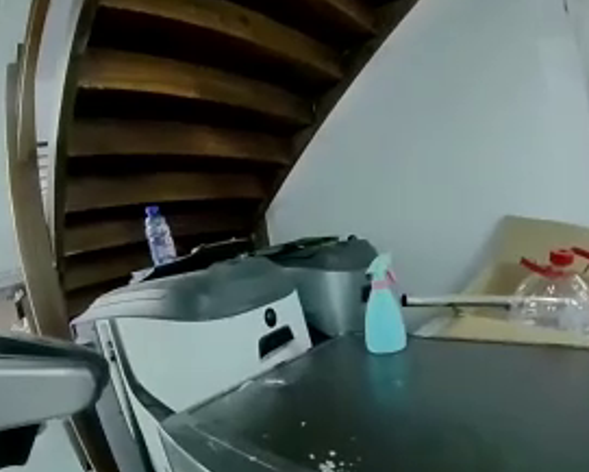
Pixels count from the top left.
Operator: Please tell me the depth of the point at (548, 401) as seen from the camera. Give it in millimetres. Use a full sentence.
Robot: The camera is separated from the point at (548, 401) by 302 millimetres.
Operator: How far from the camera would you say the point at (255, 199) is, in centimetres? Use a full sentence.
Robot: The camera is separated from the point at (255, 199) by 215 centimetres.
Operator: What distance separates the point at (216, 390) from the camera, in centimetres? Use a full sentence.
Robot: The point at (216, 390) has a depth from the camera of 70 centimetres.
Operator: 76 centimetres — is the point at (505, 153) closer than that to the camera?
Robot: no
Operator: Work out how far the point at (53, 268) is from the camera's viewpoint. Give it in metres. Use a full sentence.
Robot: The depth of the point at (53, 268) is 1.45 metres.
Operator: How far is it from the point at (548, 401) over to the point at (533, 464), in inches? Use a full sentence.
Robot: In the real scene, the point at (548, 401) and the point at (533, 464) are separated by 6 inches, point to point.
